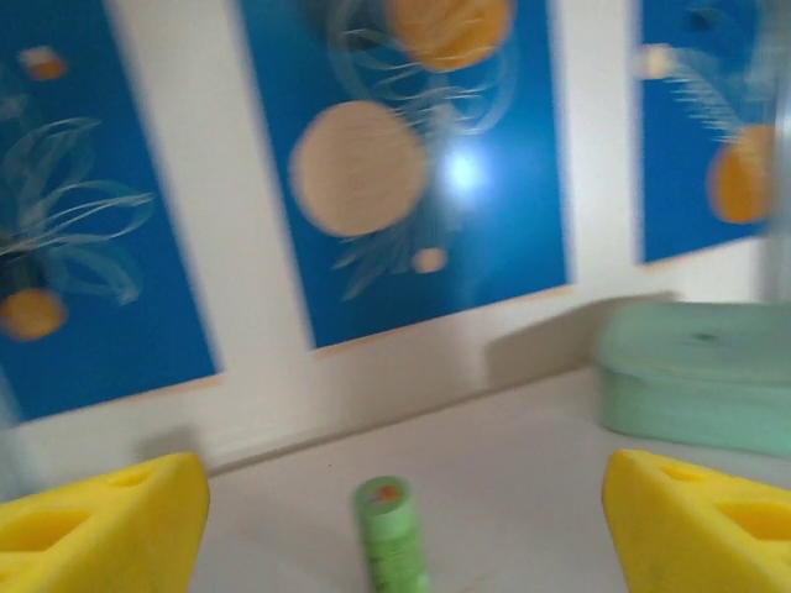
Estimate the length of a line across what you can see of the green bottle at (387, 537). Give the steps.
Physical size ≈ 4.8 cm
Endpoints: (363, 542), (419, 531)
Apparent size = sqrt((419 - 363)^2 + (542 - 531)^2) = 57 px
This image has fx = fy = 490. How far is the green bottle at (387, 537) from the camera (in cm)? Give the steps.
Distance from the camera = focal length * physical size / apparent size = 490 * 4.8 / 57 = 41.3 cm
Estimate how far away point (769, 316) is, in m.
0.62
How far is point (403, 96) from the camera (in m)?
0.62
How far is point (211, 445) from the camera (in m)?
0.68
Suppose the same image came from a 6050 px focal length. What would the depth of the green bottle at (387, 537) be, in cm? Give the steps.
Distance from the camera = focal length * physical size / apparent size = 6050 * 4.8 / 57 = 509.5 cm
